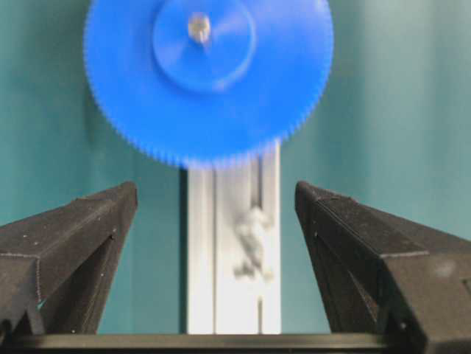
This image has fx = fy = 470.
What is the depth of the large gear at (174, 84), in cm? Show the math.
True span ~ 14.5 cm
Edge pixels: (90, 84), (324, 84)
Span in pixels = 324 - 90 = 234 px
Distance = focal length * true span / span in pixels = 470 * 14.5 / 234 = 29.1 cm
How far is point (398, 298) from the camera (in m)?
0.09
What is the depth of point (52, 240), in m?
0.11
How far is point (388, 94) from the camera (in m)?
0.33
